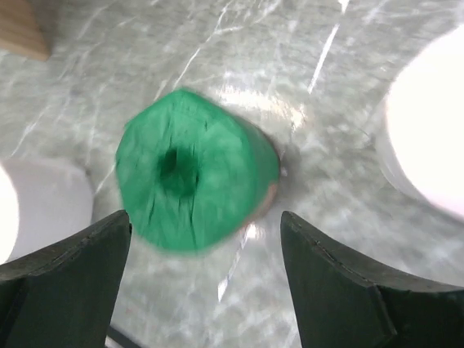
After rotating the image 180 degrees, is the bare white roll at (x=11, y=207) on the left or right of the green-wrapped paper towel roll at (x=197, y=169)?
(A) left (B) right
B
If something is placed just left of the green-wrapped paper towel roll at (x=197, y=169) in the picture, is it on the side of the green-wrapped paper towel roll at (x=197, y=169) that faces the bare white roll at (x=11, y=207)?
(A) yes (B) no
A
